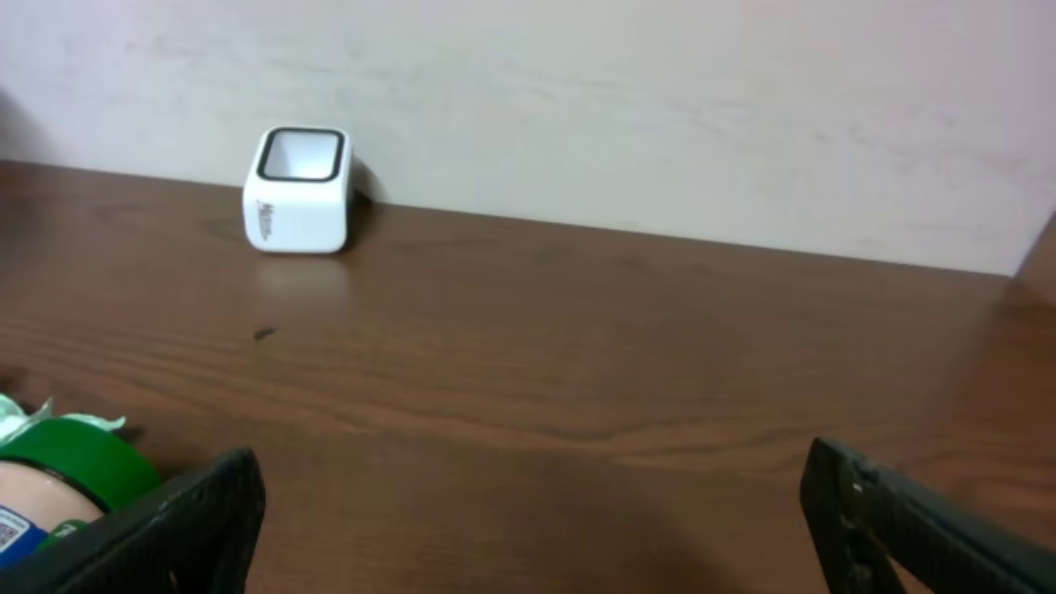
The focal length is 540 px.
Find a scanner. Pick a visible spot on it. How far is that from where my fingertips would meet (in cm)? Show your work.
Where the fingertips would meet: pixel (522, 491), depth ≈ 9.5 cm
Scanner: pixel (299, 190), depth ≈ 46.8 cm
Forward = object depth − fingertip depth = 46.8 − 9.5 = 37.3 cm
Right of the fingertips ≈ -19.6 cm
Down from the fingertips ≈ -12.6 cm
Distance = √(forward² + right² + down²) = √(37.3² + (-19.6)² + (-12.6)²) = 44.0 cm
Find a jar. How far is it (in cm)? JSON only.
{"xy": [66, 471], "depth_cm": 20.6}
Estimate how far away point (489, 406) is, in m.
0.346
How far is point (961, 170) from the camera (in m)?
0.555
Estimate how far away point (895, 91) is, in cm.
52.1
